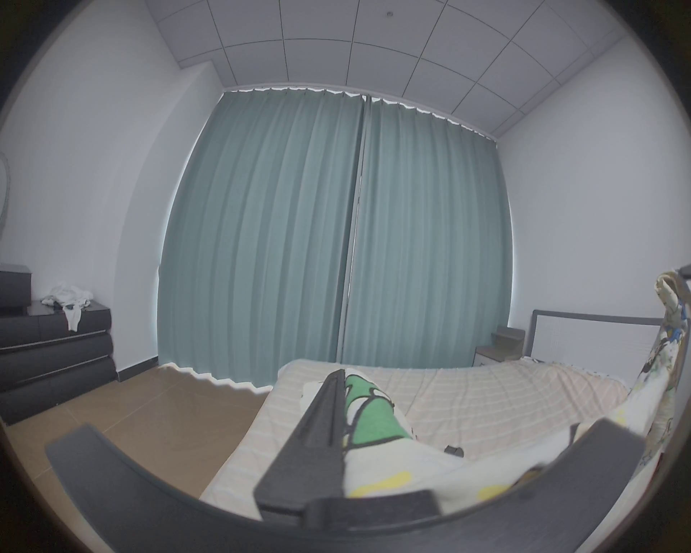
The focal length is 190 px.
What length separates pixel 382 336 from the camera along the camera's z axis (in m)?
1.390

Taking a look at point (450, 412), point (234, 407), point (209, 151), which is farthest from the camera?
point (209, 151)

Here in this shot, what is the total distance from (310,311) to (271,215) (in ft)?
2.605

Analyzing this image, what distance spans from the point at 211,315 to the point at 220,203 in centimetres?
92.0

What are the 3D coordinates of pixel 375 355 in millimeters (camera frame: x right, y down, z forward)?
(238, 620, 1378)

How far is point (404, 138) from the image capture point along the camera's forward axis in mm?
1496

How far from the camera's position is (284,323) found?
133.2 cm

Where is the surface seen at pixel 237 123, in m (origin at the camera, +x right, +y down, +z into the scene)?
(-1.047, -1.491, 1.337)

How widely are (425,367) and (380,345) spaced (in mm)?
469

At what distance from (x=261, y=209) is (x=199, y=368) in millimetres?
1462

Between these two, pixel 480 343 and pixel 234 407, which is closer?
pixel 234 407

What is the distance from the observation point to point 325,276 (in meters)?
1.360

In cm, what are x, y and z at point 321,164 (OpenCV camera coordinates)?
(-19.4, -92.8, 139.5)

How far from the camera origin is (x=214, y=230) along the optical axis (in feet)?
4.262

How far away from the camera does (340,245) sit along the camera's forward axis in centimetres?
137.4

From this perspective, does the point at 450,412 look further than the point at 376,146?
No

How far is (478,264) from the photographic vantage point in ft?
4.951

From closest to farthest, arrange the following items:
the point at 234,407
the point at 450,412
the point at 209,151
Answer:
the point at 450,412 < the point at 234,407 < the point at 209,151

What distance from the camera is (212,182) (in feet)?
4.268

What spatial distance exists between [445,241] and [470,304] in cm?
61.8

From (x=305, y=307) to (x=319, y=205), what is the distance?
0.785 meters

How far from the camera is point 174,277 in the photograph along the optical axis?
124.0 centimetres
